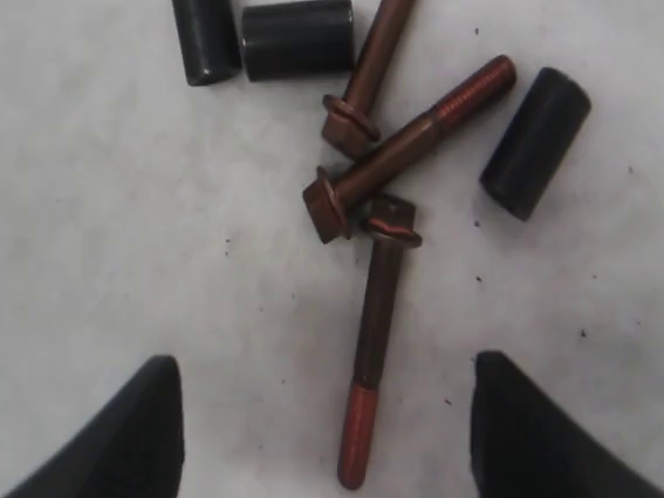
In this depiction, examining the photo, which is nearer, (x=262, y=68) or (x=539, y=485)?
(x=539, y=485)

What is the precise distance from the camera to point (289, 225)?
16.5cm

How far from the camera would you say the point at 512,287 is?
171mm

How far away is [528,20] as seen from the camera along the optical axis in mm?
158

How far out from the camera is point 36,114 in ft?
0.505

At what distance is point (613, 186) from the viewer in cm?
16.6

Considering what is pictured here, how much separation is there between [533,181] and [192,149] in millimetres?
92

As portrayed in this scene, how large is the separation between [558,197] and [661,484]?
9.5 cm

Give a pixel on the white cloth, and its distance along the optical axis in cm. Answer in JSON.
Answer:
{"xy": [94, 232], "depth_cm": 16.0}

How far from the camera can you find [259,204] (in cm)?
16.4

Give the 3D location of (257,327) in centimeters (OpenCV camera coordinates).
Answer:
(-2.2, 2.3, 16.9)

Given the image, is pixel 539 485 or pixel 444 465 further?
pixel 444 465

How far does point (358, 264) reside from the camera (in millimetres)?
167

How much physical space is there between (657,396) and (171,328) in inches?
5.66

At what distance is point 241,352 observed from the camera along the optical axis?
170 millimetres

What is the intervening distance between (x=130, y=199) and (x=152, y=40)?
0.043m

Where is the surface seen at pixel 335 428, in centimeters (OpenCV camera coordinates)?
(0.1, 5.3, 17.5)
